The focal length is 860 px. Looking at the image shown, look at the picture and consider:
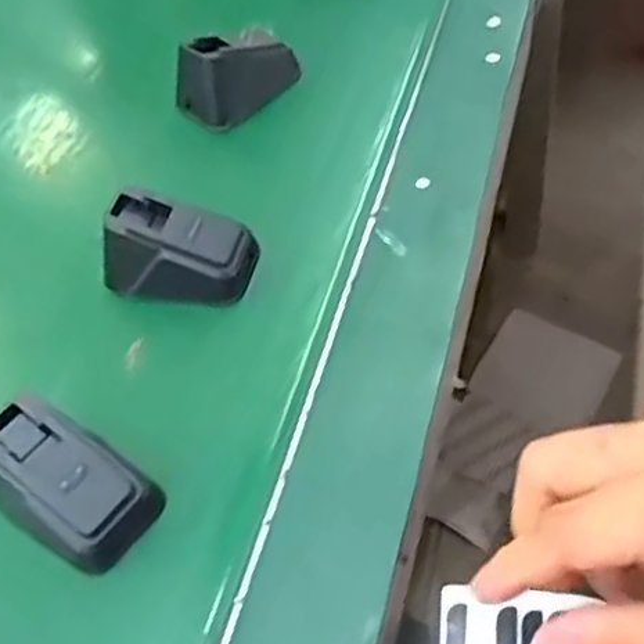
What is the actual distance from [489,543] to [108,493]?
2.621 feet

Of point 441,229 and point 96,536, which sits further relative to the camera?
point 441,229

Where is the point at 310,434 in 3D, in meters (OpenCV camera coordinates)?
(-0.004, 0.047, 0.368)

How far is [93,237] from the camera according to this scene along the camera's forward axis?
132.3 cm

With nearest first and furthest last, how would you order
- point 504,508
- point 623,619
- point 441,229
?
point 623,619 → point 441,229 → point 504,508

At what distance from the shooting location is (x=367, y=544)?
1.094ft

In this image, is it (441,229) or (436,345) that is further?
(441,229)

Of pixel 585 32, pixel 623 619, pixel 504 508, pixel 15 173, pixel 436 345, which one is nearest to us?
pixel 623 619

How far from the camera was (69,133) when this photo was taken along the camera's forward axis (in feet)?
4.100

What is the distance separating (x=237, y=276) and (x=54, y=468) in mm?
120

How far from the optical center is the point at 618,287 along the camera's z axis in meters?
1.263

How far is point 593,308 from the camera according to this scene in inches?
49.52

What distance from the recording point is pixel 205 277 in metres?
0.402

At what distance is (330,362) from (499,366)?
2.588 feet

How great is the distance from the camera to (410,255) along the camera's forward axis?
0.410m

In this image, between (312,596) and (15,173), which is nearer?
(312,596)

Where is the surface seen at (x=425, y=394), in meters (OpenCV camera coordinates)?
(0.045, 0.031, 0.369)

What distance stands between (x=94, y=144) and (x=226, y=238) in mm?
929

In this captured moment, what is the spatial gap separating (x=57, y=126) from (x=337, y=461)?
40.06 inches

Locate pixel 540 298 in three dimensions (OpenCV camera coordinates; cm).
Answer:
(32.3, -3.5, 125.1)

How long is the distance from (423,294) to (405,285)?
11 millimetres

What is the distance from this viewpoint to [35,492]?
1.093 feet

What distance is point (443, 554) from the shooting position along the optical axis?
1.036 metres
